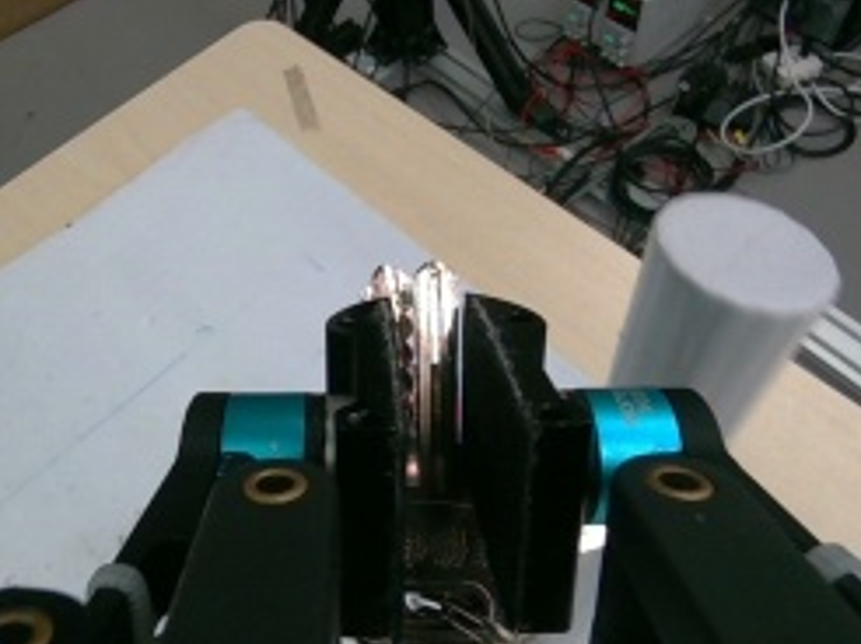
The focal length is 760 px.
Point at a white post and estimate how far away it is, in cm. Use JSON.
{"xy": [733, 309], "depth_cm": 8.0}
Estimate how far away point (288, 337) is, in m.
0.396
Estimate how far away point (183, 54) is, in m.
1.571
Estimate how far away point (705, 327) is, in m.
0.084
